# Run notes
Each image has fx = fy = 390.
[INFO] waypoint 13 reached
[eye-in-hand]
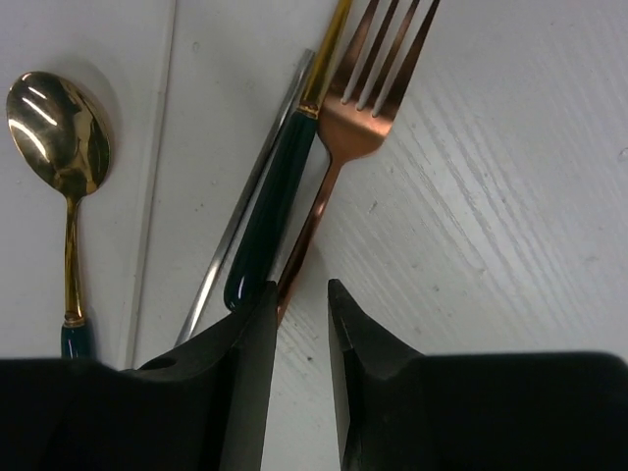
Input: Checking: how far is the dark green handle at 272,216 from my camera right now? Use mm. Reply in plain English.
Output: Looks like 151 mm.
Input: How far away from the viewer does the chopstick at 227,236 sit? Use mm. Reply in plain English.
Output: Maybe 161 mm.
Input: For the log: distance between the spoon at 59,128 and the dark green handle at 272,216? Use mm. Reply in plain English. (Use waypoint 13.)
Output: Around 86 mm.
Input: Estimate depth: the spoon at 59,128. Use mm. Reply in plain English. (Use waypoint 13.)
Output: Maybe 144 mm.
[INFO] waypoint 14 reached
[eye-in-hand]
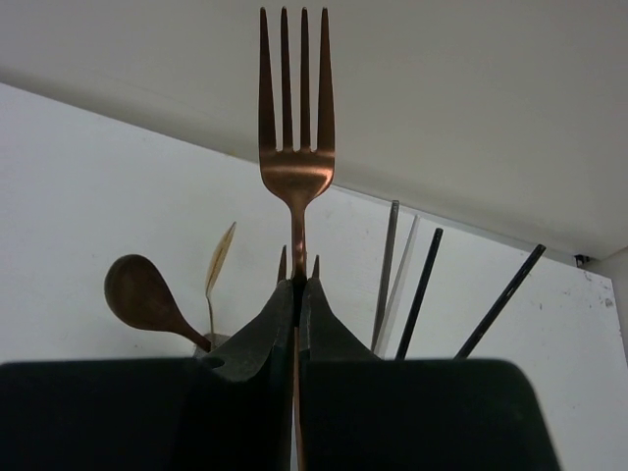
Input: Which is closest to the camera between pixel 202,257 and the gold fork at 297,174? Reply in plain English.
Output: The closer one is the gold fork at 297,174.
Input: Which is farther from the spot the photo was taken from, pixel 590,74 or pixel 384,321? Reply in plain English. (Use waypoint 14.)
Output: Farther: pixel 384,321
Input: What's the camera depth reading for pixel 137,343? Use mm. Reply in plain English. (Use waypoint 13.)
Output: Depth: 177 mm.
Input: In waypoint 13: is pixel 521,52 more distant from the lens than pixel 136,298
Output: No.
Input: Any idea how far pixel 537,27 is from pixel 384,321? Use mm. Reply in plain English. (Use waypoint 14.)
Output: I'd say 247 mm.
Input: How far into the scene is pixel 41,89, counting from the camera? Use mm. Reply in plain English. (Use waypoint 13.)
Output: Its depth is about 140 mm.
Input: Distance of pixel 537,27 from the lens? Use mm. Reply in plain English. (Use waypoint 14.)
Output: 243 mm or so.
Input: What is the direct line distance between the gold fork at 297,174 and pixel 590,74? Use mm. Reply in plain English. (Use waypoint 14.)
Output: Approximately 249 mm.
